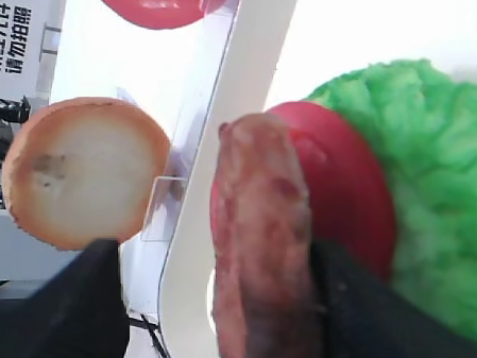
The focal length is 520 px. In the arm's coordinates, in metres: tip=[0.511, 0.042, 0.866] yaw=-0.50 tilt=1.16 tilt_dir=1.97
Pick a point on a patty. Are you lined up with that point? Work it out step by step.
Patty: pixel (265, 278)
Going straight down, the gripper lands at: (377, 274)
Error right in the picture ~ 0.020 m, after correcting for the viewing angle (in raw pixels, the point is left of the landing spot)
Error up in the picture ~ -0.002 m
Picture right, in the arm's axes = (cos(yaw), sin(yaw)) = (cos(-0.50), sin(-0.50)) = (0.878, -0.479)
Picture up, in the arm's axes = (-sin(yaw), cos(yaw)) = (0.479, 0.878)
Move = error right * picture right + error up * picture up = 0.020 * (0.878, -0.479) + (-0.002) * (0.479, 0.878) = (0.017, -0.011) m
New position = tip + move = (0.511, 0.042) + (0.017, -0.011) = (0.528, 0.031) m
Distance to move = sqrt(0.017**2 + (-0.011)**2) = 0.02025 m
Lined up (within 0.02 m)? 0.02025 >= 0.02, so no
